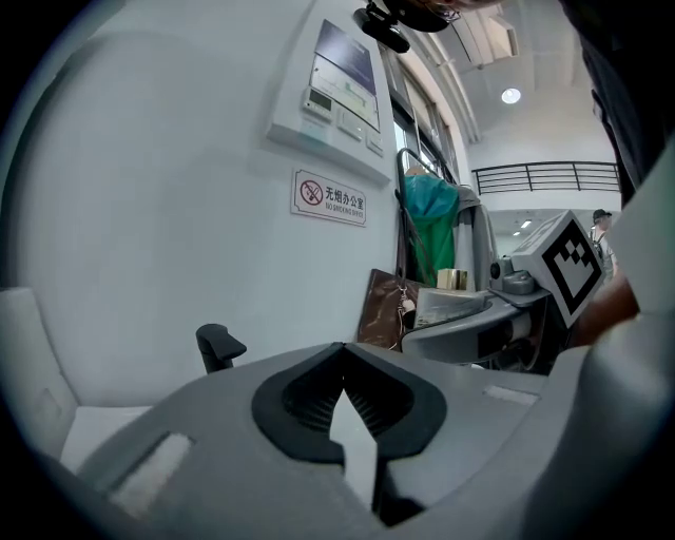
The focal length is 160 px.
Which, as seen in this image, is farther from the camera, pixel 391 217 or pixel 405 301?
pixel 391 217

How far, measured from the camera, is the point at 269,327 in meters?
0.313

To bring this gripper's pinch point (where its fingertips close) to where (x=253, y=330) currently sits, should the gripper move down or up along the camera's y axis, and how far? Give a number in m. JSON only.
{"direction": "down", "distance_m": 0.077}

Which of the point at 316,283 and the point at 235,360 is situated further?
the point at 316,283

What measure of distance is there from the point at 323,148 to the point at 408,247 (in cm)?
42.7

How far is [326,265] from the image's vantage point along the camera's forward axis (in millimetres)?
404

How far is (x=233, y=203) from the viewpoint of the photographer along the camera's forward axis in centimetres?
25.7

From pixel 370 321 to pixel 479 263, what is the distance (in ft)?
1.616

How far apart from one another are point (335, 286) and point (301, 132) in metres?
0.385

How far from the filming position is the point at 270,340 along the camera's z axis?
31.4 centimetres

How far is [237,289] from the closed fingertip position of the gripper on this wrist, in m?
0.256

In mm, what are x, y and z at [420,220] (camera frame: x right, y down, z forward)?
(328, -185, 584)

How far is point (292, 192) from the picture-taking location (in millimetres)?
335

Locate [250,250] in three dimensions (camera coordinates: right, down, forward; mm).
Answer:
(-170, -32, 285)

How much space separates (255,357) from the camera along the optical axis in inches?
11.45

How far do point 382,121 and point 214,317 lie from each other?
0.801 meters

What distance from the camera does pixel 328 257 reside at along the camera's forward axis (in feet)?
1.337

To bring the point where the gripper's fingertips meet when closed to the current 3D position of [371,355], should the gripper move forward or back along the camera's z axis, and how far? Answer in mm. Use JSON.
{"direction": "back", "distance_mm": 23}

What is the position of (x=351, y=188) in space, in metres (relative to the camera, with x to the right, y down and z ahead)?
(0.040, -0.237, 0.449)

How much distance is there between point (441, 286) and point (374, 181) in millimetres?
489

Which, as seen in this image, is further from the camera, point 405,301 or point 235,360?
point 405,301

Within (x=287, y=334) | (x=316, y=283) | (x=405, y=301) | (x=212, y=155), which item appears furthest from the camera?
(x=405, y=301)

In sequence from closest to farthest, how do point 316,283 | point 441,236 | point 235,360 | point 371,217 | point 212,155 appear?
point 212,155
point 235,360
point 316,283
point 371,217
point 441,236

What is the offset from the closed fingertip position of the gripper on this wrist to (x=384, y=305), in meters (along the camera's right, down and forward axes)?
(0.134, 0.065, 0.363)

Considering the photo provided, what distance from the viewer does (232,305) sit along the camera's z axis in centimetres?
26.5

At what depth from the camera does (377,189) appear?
1.694ft

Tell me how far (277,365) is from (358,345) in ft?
0.175
